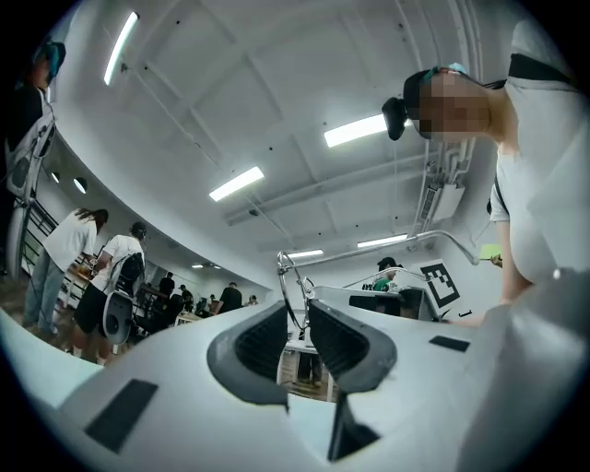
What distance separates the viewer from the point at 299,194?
2.994 metres

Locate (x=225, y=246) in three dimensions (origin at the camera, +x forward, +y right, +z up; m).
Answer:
(3.494, -1.934, -0.360)

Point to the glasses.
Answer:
[289,287]

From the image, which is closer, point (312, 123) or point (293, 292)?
point (312, 123)

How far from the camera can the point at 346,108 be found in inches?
64.27

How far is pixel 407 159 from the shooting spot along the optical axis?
6.365ft

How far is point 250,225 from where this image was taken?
3.787m

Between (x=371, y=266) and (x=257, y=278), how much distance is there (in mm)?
3598

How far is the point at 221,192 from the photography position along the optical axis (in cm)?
208.4

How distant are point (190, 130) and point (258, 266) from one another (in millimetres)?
4069

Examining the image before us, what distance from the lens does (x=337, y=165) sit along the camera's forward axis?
2387 millimetres

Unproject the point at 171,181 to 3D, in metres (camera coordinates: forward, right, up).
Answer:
(2.363, -2.810, 1.162)

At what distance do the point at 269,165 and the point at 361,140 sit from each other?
5.707 ft

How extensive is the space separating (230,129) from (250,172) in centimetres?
116.5

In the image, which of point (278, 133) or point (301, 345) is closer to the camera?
point (301, 345)

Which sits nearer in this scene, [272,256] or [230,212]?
[230,212]

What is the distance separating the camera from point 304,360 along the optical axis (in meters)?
2.362

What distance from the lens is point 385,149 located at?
199.1cm
